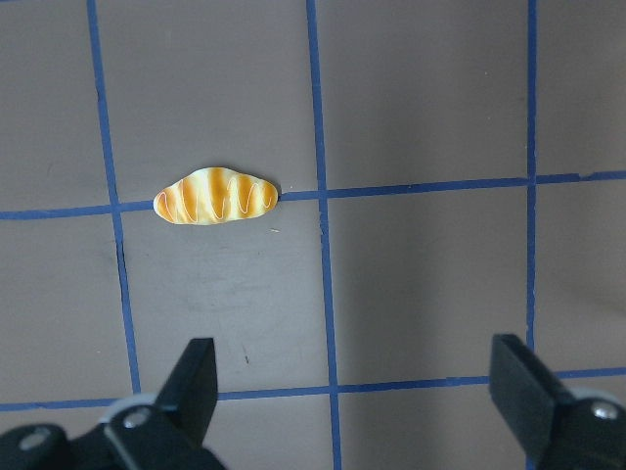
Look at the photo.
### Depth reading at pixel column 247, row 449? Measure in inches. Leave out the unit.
22.4

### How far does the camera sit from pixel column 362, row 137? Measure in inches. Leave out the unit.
20.3

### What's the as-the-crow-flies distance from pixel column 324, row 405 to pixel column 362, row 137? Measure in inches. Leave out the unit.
12.8

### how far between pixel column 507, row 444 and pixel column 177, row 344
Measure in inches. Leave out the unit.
16.7

